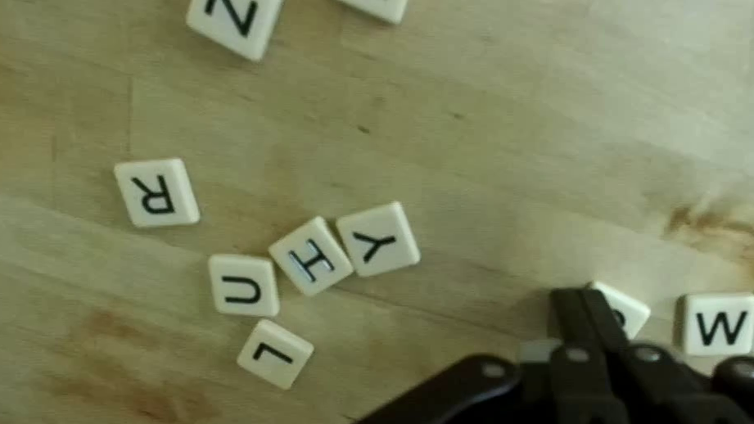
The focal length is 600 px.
Before I do anything, I need to know how wide the tile @ [375, 231] is. Reply in plain English. The tile @ [375, 231] is roughly 19 millimetres across.
Please report the distance between the lens and the tile @ [375, 231]. Reply in plain English. In this image, the depth of the tile @ [375, 231] is roughly 166 millimetres.
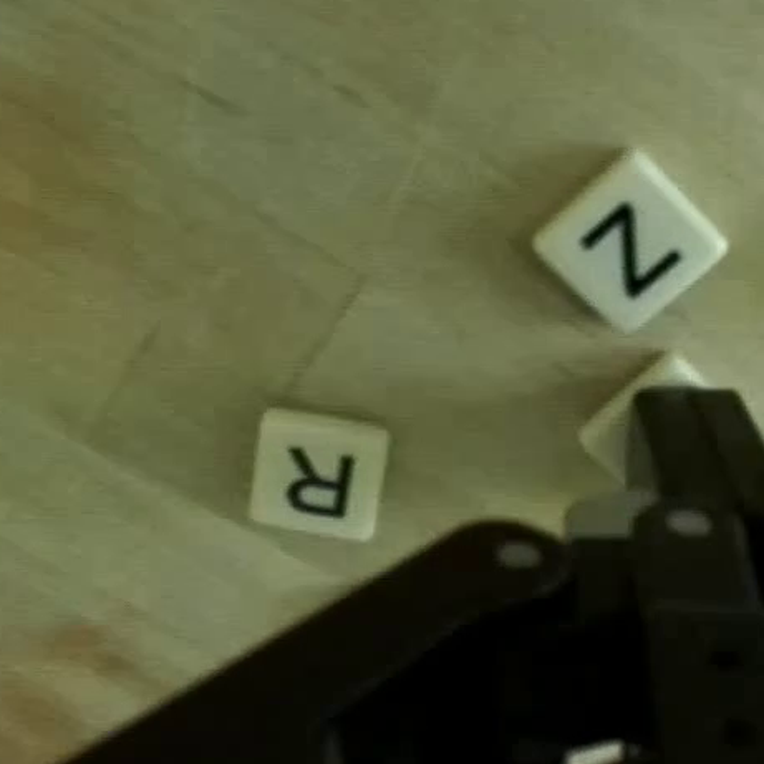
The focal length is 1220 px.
Please report the distance between the lens and the tile @ [632, 244]. Reply in plain English. In this image, the depth of the tile @ [632, 244] is roughly 159 millimetres.
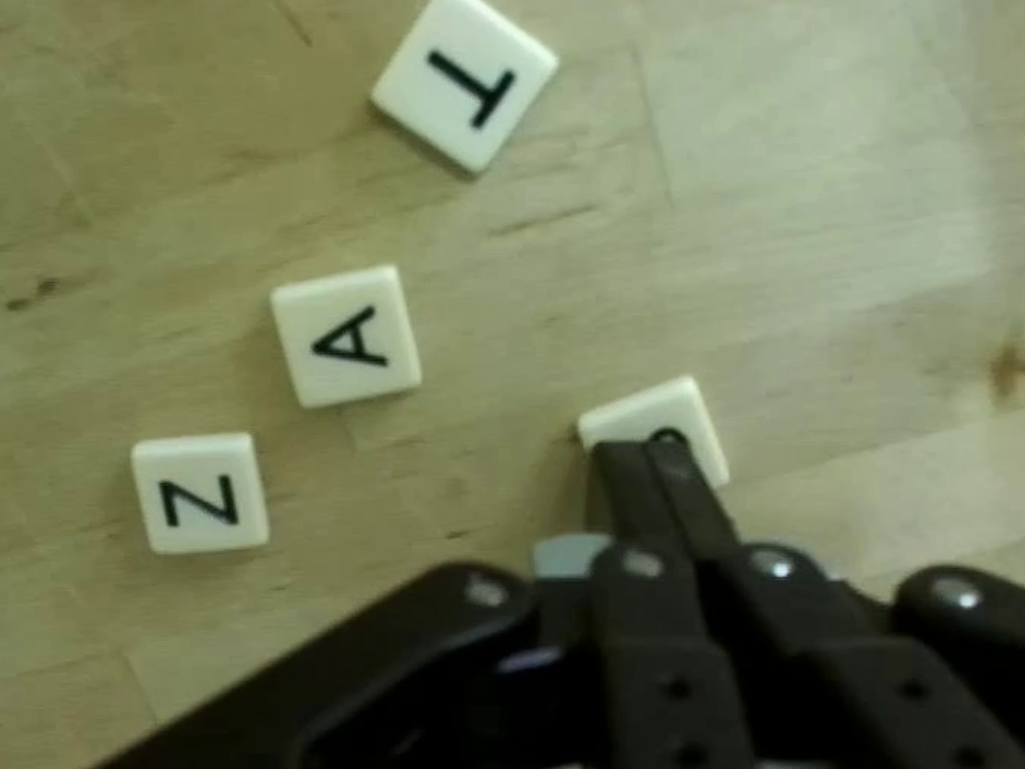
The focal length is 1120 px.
Please report the distance between the lens and the tile @ [468, 70]. Reply in plain English. In this image, the depth of the tile @ [468, 70] is roughly 148 millimetres.
